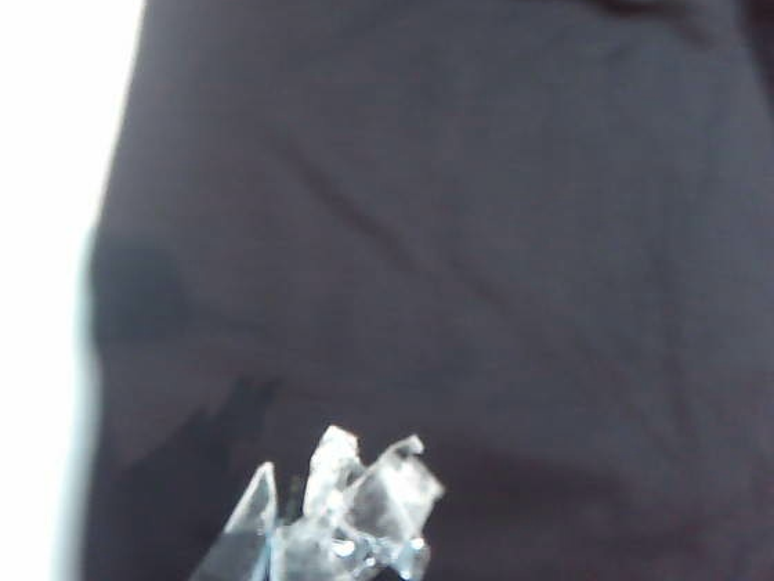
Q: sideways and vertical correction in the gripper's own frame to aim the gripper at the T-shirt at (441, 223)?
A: The gripper should go 0.044 meters to the right and 0.024 meters down.
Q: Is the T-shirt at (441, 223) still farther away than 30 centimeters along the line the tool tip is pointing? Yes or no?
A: No.
